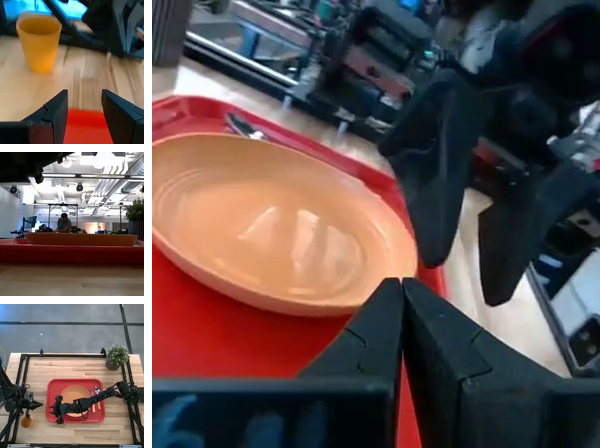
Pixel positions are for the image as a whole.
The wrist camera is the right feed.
Should the arm shift up or down, in the image from its camera, to be aimed at the tray at (291, 343)?
a) down
b) up
a) down
Horizontally speaking, is the tray at (291, 343) right of the tool tip?
a) No
b) Yes
a) No
Would the tray at (291, 343) remain out ahead of the end effector after it moves 7 cm forward?
a) Yes
b) No
a) Yes
